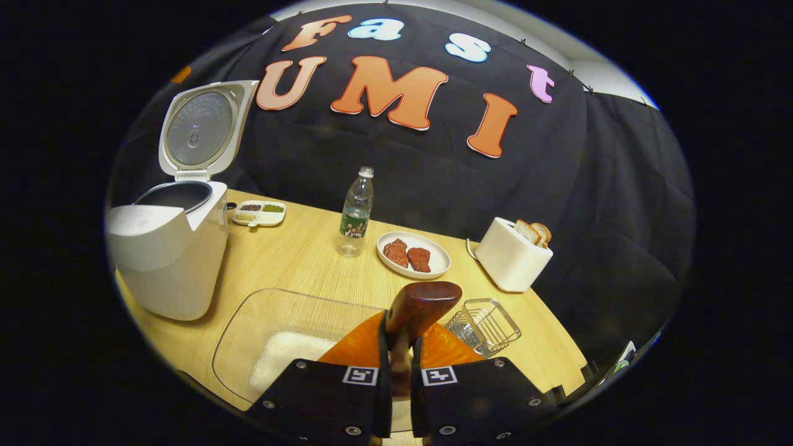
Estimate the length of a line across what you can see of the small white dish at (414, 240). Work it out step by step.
Real span ≈ 20.4 cm
Edges: (377, 241), (447, 269)
Apparent span = √((447 - 377)² + (269 - 241)²) = 75 px
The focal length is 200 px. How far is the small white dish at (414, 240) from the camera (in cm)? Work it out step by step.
Distance = focal length × real span / apparent span = 200 × 20.4 / 75 = 54.4 cm
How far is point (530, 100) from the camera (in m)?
0.537
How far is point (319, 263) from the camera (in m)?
0.406
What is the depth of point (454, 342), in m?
0.092
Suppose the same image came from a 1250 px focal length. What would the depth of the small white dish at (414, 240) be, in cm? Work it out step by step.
Distance = focal length × real span / apparent span = 1250 × 20.4 / 75 = 340.0 cm
